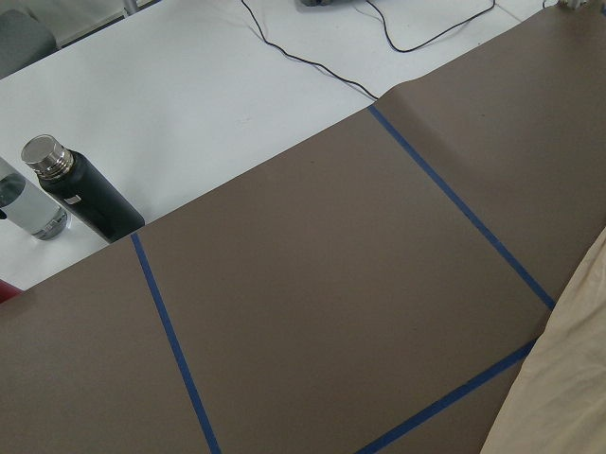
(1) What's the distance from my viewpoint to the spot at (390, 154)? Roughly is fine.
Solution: 0.62 m
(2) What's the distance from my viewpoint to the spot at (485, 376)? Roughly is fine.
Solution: 0.47 m
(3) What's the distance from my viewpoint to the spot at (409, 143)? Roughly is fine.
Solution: 0.63 m
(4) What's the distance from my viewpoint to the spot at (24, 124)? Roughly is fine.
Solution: 0.93 m
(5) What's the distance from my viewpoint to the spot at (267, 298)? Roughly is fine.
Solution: 0.55 m
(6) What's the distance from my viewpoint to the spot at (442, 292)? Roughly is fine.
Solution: 0.52 m
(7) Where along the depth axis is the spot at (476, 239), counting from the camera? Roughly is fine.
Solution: 0.54 m
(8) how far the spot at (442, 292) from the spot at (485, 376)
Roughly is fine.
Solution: 0.10 m
